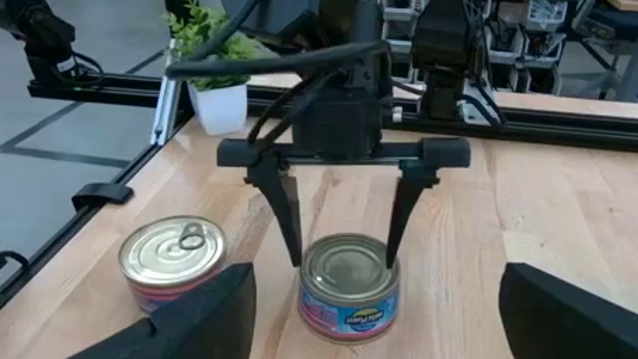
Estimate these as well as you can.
Along the viewing direction, how far away is the can lid at (347, 275)? Round it. Write numbers in words.

thirty-five centimetres

